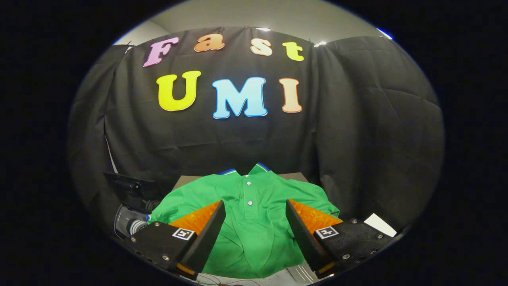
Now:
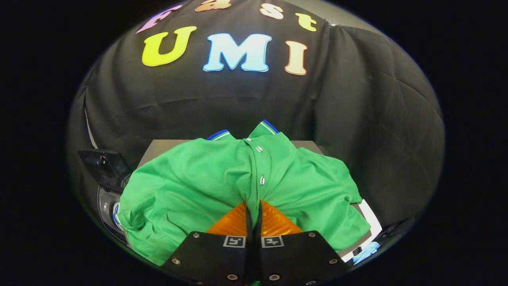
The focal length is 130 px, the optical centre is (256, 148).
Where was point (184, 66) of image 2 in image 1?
[197, 113]
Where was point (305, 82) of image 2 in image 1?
[303, 117]
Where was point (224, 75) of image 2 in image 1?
[232, 122]
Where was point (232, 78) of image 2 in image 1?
[238, 124]
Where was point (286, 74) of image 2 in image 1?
[284, 114]
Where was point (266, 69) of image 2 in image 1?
[265, 113]
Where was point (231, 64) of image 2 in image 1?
[235, 111]
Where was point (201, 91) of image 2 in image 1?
[213, 137]
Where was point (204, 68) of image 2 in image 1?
[214, 116]
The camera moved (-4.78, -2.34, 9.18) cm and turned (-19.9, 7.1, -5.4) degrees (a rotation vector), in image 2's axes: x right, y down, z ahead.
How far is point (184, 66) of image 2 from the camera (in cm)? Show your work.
Match in image 1: (197, 113)
Lens distortion: too large to triangulate
Depth by eye: about 46.4 cm
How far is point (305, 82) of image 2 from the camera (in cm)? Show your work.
Match in image 1: (303, 117)
Lens distortion: too large to triangulate
Depth by eye: about 68.9 cm
